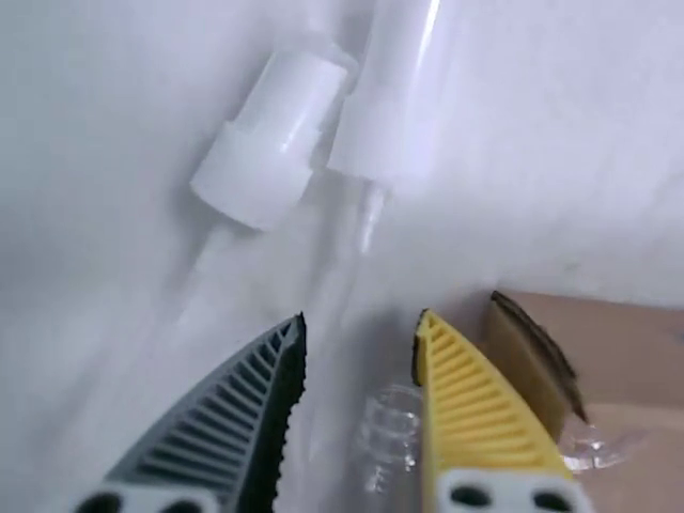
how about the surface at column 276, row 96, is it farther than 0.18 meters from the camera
No.
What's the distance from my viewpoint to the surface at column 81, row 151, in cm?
It's roughly 12.1 centimeters from the lens.
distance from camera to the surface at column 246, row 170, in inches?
Around 4.3 inches.
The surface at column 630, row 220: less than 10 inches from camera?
Yes.
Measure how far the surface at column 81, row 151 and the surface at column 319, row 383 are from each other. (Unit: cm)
8.8 centimeters
